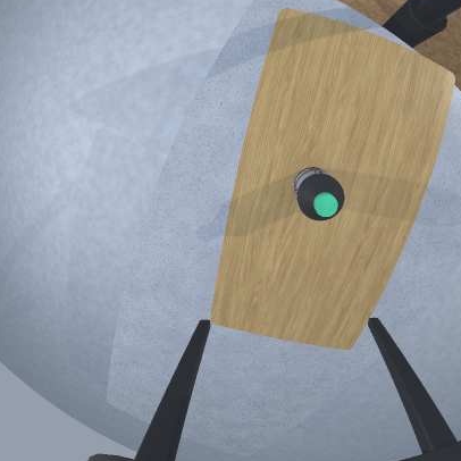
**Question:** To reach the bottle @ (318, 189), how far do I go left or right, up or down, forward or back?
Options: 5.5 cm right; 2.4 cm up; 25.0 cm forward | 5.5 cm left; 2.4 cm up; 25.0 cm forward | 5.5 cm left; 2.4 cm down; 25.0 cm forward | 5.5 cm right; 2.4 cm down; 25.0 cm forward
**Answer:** 5.5 cm right; 2.4 cm up; 25.0 cm forward

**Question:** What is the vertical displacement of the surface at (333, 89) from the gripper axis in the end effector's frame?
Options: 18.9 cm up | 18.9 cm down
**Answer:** 18.9 cm up

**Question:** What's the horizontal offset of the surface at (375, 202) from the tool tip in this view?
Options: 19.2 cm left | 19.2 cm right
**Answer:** 19.2 cm right

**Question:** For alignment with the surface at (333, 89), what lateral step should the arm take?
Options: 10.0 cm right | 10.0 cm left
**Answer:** 10.0 cm right

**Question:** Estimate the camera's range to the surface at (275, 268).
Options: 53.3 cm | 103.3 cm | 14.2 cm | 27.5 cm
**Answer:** 53.3 cm

